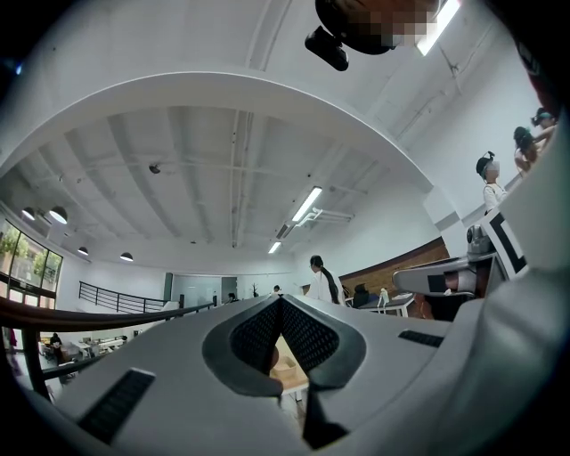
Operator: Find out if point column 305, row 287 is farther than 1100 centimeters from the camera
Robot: no
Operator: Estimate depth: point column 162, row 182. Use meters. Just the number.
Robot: 2.31
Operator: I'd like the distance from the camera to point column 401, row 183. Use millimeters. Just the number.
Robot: 2017
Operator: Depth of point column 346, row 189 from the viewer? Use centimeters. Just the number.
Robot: 250
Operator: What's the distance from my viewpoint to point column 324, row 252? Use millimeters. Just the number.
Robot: 4216
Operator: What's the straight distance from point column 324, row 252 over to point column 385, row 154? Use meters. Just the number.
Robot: 3.62
